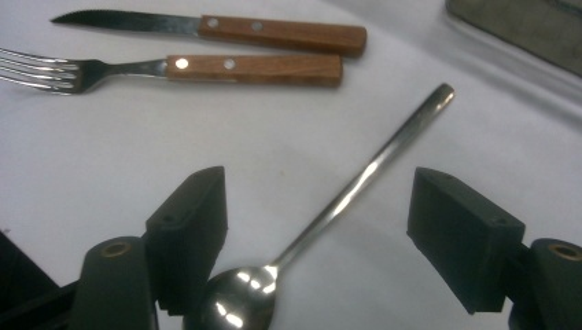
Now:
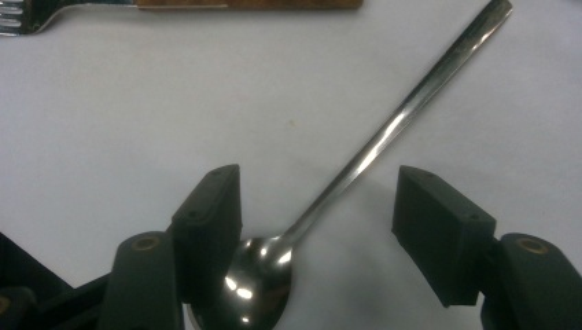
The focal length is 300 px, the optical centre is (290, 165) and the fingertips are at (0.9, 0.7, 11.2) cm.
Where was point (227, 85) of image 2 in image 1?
[231, 141]
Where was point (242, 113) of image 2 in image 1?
[241, 163]
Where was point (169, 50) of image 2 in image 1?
[188, 111]
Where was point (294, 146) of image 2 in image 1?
[283, 191]
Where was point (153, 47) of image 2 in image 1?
[175, 109]
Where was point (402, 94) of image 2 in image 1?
[372, 151]
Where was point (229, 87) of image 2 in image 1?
[233, 142]
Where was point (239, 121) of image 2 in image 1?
[239, 170]
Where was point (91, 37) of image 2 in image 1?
[126, 99]
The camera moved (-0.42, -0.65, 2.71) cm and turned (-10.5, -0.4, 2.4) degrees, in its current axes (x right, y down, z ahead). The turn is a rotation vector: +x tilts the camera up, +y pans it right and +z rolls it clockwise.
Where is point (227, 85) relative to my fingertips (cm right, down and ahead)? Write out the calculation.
Same point in image 1: (231, 141)
Lens distortion: small
Corrected for the turn = (231, 141) rotated by (10.5, 0.4, -2.4) degrees = (229, 87)
Parallax in x = 229 − 227 = 2 px, too small to triangulate
Estimated depth ≈ 13.0 cm
Right of the camera = (x − centre x) × depth ÷ focal length = (227 − 290) × 13.0 ÷ 300 = -2.7 cm
Down from the camera = (y − centre y) × depth ÷ focal length = (85 − 165) × 13.0 ÷ 300 = -3.5 cm
Offset = (right, down, depth) − fingertips = (-2.7, -3.5, 13.0) − (0.9, 0.7, 11.2) = (-3.6, -4.2, 1.8) cm
Between the fingers? no
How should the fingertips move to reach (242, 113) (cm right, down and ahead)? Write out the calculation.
Same point in image 1: (241, 163)
Lens distortion: small
Corrected for the turn = (241, 163) rotated by (10.5, 0.4, -2.4) degrees = (241, 109)
Parallax in y = 109 − 113 = -4 px, too small to triangulate
Estimated depth ≈ 12.8 cm
Right of the camera = (x − centre x) × depth ÷ focal length = (242 − 290) × 12.8 ÷ 300 = -2.0 cm
Down from the camera = (y − centre y) × depth ÷ focal length = (113 − 165) × 12.8 ÷ 300 = -2.2 cm
Offset = (right, down, depth) − fingertips = (-2.0, -2.2, 12.8) − (0.9, 0.7, 11.2) = (-2.9, -2.9, 1.6) cm
Between the fingers? no
